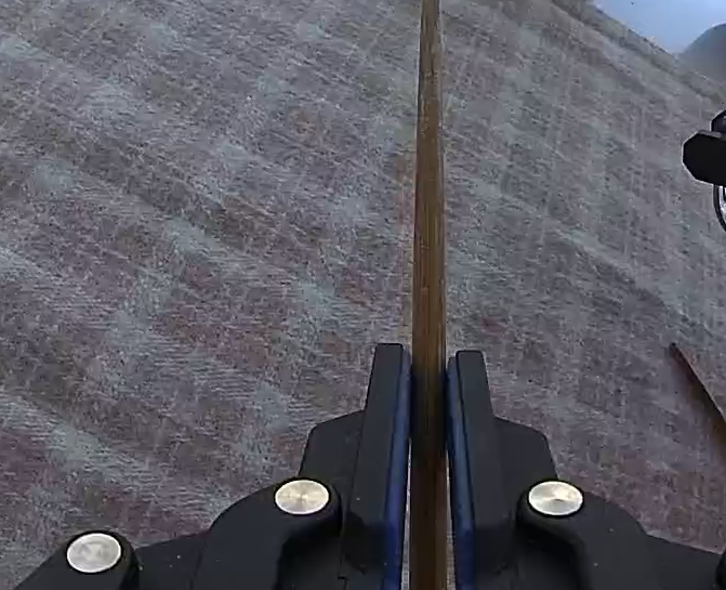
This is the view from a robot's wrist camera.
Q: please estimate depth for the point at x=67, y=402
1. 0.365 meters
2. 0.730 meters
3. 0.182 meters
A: 3
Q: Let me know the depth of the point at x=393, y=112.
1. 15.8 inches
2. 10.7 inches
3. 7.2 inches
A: 2
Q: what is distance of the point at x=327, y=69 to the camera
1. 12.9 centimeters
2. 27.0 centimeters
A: 2
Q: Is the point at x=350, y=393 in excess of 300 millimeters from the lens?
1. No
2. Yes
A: 1
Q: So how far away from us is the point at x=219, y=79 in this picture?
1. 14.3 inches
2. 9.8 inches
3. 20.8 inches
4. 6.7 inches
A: 2
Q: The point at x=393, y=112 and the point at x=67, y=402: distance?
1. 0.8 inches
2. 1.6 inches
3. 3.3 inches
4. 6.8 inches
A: 4
